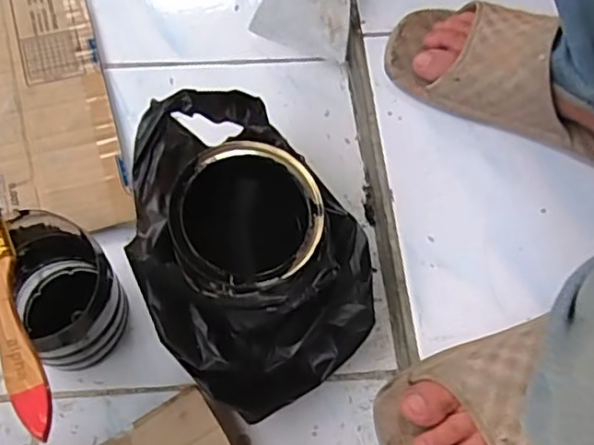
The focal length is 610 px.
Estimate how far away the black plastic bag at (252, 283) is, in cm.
46.0
